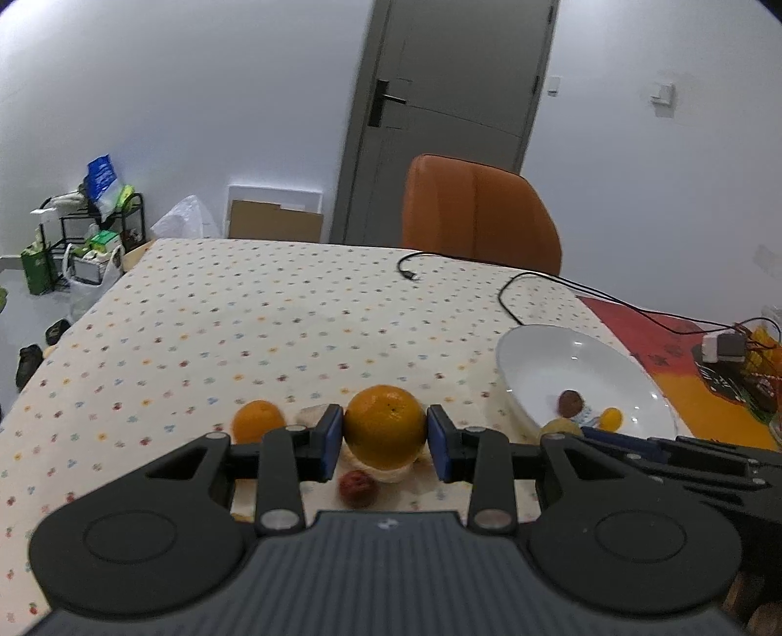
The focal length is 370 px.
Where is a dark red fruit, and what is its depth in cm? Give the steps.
Location: (357, 488)
Edges: (337, 489), (379, 489)
Size in pixels = 379 - 337 = 42 px
True size ≈ 2.5 cm
Depth = focal length × true size / size in pixels = 370 × 2.5 / 42 = 22.0 cm
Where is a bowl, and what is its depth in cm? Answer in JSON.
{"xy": [537, 351], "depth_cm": 37.0}
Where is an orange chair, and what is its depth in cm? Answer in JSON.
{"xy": [482, 215], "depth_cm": 78.6}
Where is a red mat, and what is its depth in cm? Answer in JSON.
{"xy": [635, 328], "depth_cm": 55.5}
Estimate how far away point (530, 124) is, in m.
1.570
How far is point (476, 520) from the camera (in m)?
0.060
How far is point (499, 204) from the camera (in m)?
0.790
